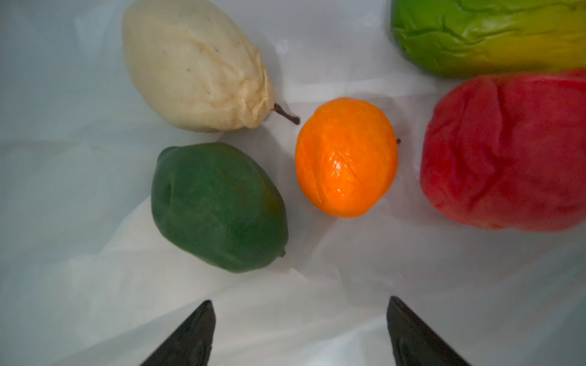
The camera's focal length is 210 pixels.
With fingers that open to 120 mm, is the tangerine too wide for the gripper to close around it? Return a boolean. False
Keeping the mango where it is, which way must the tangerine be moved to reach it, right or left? right
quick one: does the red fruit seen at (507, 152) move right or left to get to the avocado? left
